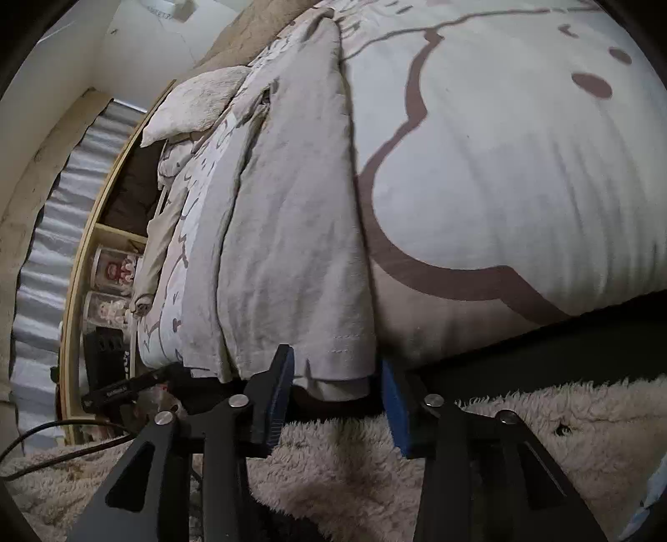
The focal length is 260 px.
* **the spot at 163,97 compared to the spot at 402,422, nearer:** spot at 402,422
* **z offset the spot at 438,201 from the spot at 164,473 (inches):** 2.1
* **estimated depth of the spot at 304,299 (inches):** 5.3
* **est. distance the spot at 438,201 to the spot at 163,97 (inches):** 61.7
